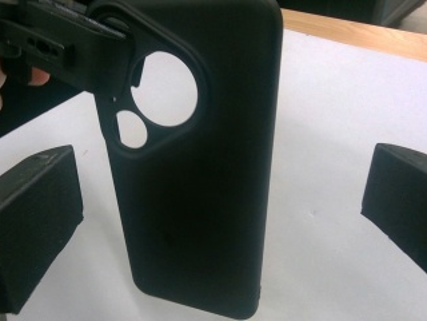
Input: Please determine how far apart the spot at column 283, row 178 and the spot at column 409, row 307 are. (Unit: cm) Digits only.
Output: 12.9
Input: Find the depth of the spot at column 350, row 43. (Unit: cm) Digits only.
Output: 44.9
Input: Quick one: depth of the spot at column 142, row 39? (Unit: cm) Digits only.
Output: 11.1
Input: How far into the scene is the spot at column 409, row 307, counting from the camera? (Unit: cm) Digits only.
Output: 18.6
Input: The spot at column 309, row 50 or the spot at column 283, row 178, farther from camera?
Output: spot at column 309, row 50
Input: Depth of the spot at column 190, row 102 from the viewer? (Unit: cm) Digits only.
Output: 39.1
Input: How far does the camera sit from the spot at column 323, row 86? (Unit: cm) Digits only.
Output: 35.7
